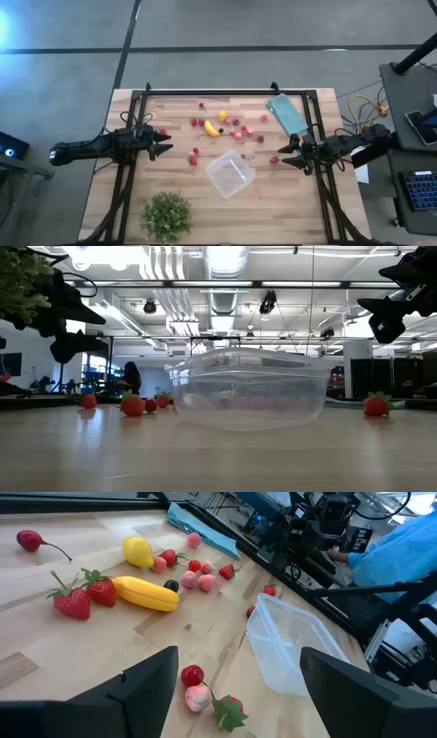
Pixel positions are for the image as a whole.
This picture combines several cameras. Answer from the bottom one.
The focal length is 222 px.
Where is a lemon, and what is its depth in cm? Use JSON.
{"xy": [137, 550], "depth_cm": 40.5}
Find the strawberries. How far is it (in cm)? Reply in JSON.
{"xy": [85, 596], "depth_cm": 27.6}
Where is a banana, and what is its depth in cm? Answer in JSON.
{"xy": [145, 593], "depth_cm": 33.5}
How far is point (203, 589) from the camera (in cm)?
50.3
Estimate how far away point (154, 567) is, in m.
0.454
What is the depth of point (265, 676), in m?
0.403
